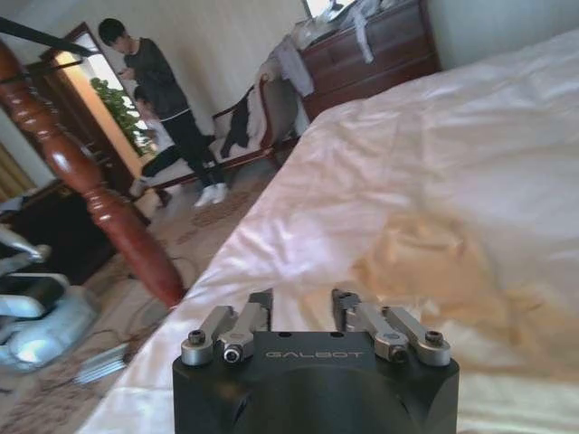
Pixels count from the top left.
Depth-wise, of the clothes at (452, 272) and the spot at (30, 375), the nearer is the clothes at (452, 272).
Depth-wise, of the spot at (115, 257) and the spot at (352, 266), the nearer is the spot at (352, 266).
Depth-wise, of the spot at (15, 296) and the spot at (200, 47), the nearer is the spot at (15, 296).
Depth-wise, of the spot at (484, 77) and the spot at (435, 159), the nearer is the spot at (435, 159).
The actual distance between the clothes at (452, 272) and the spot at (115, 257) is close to 3.35 m.
